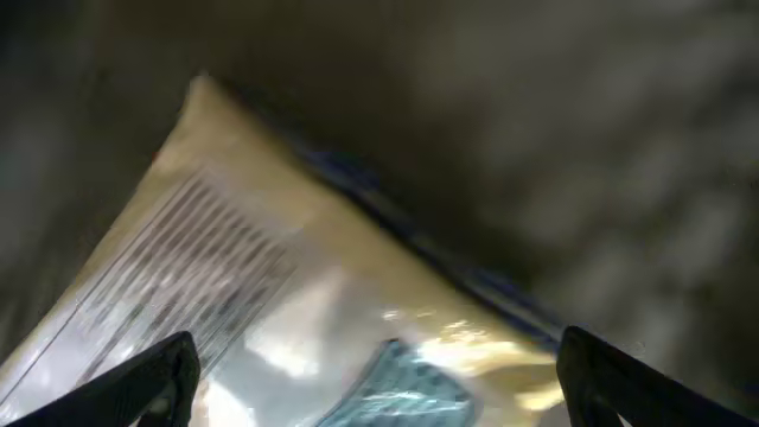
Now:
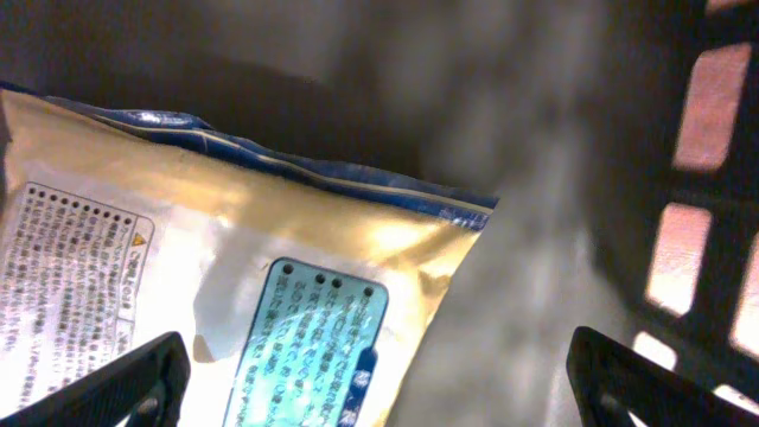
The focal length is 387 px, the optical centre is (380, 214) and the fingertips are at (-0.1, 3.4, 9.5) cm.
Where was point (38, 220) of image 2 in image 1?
[187, 215]
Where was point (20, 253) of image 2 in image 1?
[155, 241]
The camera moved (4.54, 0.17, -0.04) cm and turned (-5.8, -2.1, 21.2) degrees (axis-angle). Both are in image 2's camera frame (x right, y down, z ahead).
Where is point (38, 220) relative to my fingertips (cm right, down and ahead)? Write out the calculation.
Match in image 1: (187, 215)
Lens distortion: small
Without the rotation = (187, 215) rotated by (5.8, 2.1, -21.2) degrees = (211, 243)
Shift in x = 211 − 38 = 173 px
Pixels from centre = 211 − 380 = -169 px
Depth = (focal length × move right − pixels from centre × move ahead) / shift = (387 × 4.54 − (-169) × (-0.04)) / 173 = (1756.98 − 6.76) / 173 = 1750.22 / 173 = 10.1 cm
Right of the camera ≈ -9.1 cm
Down from the camera ≈ 0.1 cm
From the fingertips = (right, down, depth) − fingertips = (-9.1, 0.1, 10.1) − (-0.1, 3.4, 9.5) = (-9.0, -3.3, 0.6) cm
Between the fingers? no
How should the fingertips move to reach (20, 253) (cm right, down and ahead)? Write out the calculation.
Match in image 1: (155, 241)
Lens distortion: small
Without the rotation = (155, 241) rotated by (5.8, 2.1, -21.2) degrees = (193, 277)
Shift in x = 193 − 20 = 173 px
Pixels from centre = 193 − 380 = -187 px
Depth = (focal length × move right − pixels from centre × move ahead) / shift = (387 × 4.54 − (-187) × (-0.04)) / 173 = (1756.98 − 7.48) / 173 = 1749.5 / 173 = 10.1 cm
Right of the camera = (x − centre x) × depth / focal length = (20 − 380) × 10.1 / 387 = -9.4 cm
Down from the camera = (y − centre y) × depth / focal length = (253 − 214) × 10.1 / 387 = 1.0 cm
From the fingertips = (right, down, depth) − fingertips = (-9.4, 1.0, 10.1) − (-0.1, 3.4, 9.5) = (-9.3, -2.4, 0.6) cm
Between the fingers? no
